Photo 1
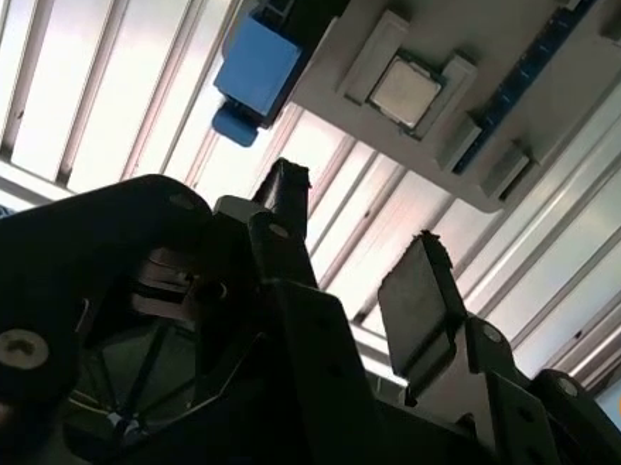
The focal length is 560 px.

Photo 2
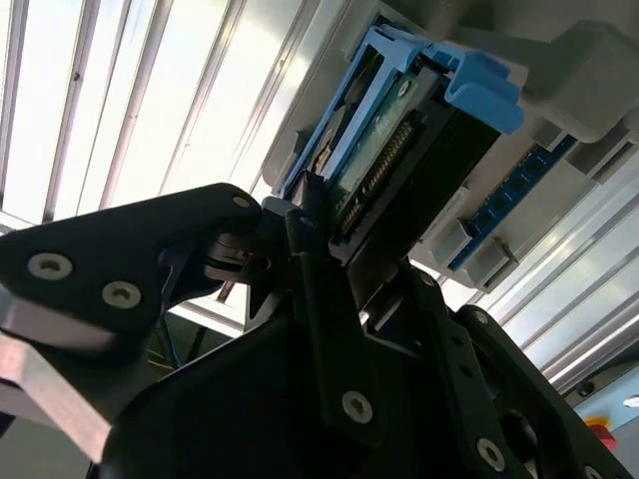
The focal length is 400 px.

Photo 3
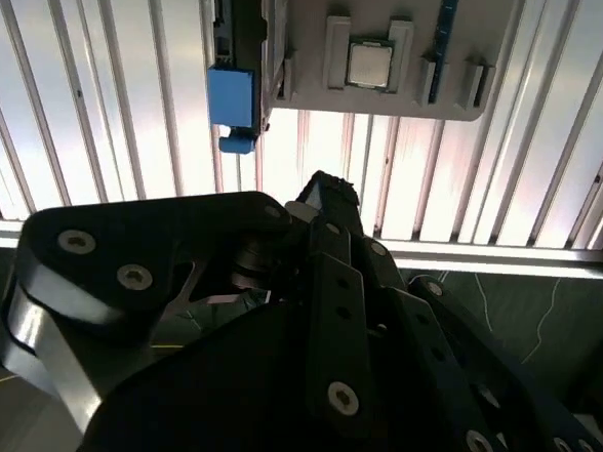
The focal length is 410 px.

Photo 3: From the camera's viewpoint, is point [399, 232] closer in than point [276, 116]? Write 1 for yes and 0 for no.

0

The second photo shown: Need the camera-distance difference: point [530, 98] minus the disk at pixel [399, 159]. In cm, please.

3.0 cm

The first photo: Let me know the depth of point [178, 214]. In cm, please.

10.7 cm

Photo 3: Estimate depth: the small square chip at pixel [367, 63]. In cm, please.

31.5 cm

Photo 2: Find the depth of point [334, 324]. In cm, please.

8.0 cm

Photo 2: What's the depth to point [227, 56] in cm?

25.9 cm

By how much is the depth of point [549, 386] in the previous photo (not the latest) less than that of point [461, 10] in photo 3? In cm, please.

20.0 cm

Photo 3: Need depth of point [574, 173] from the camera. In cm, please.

37.6 cm

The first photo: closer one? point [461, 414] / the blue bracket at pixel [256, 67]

point [461, 414]

